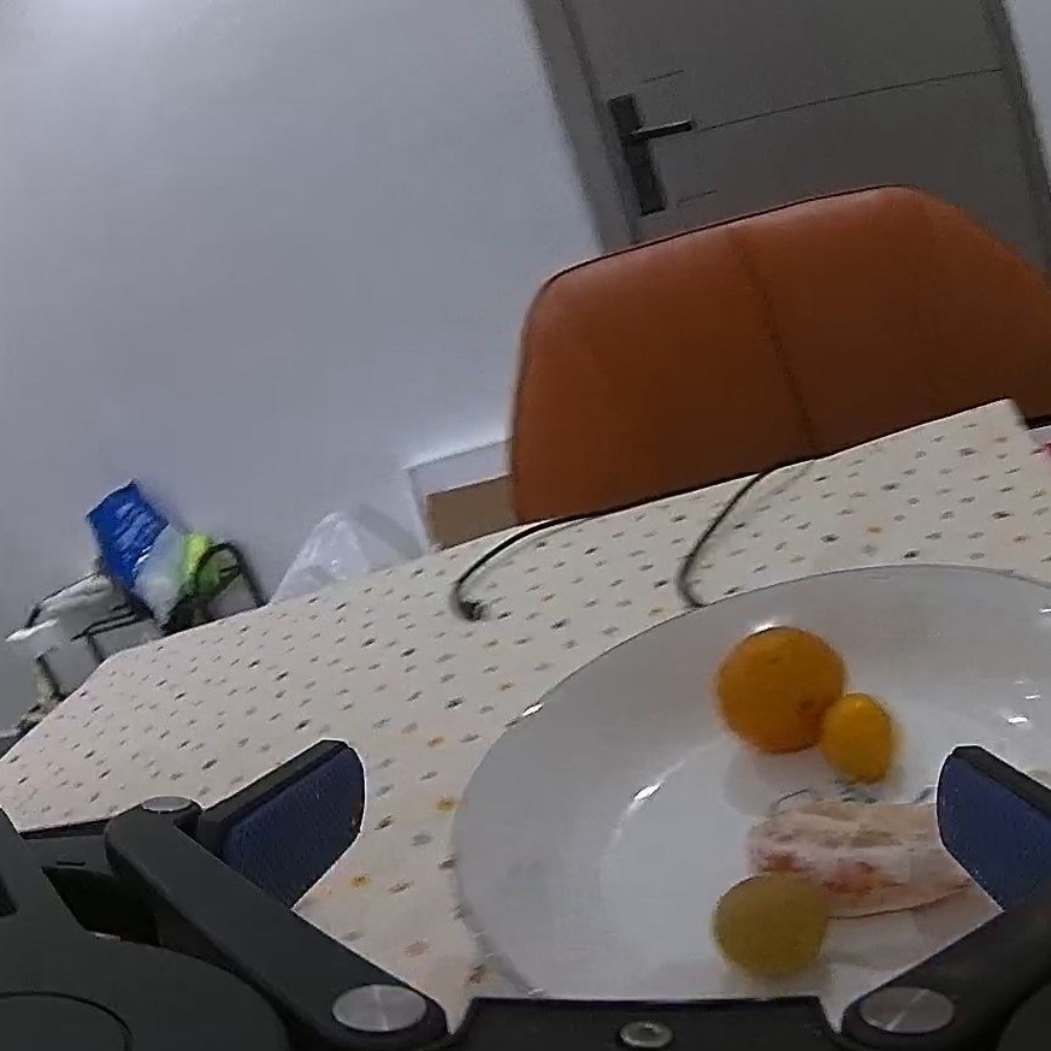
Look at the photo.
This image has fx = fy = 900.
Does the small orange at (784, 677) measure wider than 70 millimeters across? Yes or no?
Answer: no
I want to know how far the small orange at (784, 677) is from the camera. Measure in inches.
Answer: 11.1 inches from the camera.
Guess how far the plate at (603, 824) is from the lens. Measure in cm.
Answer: The plate at (603, 824) sits about 27.9 centimeters away.
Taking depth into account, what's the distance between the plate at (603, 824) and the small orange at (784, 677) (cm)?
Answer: About 7.5 centimeters.
